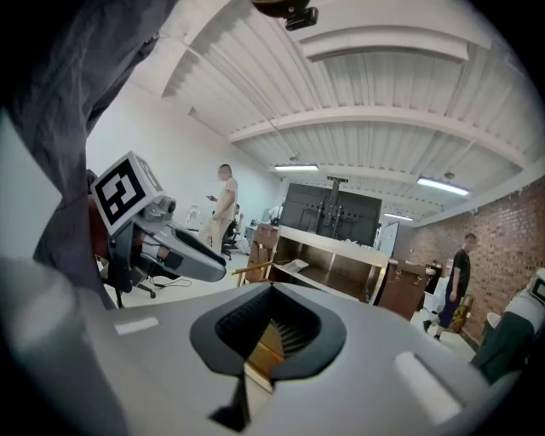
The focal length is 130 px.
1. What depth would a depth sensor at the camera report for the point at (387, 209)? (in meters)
Roughly 4.06 meters
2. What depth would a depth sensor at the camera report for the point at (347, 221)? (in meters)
Roughly 1.39 meters
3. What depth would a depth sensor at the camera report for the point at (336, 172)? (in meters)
Roughly 3.08 meters
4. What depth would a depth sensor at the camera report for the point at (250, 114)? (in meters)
Roughly 2.02 meters
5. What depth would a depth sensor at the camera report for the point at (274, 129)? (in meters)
Roughly 2.05 meters
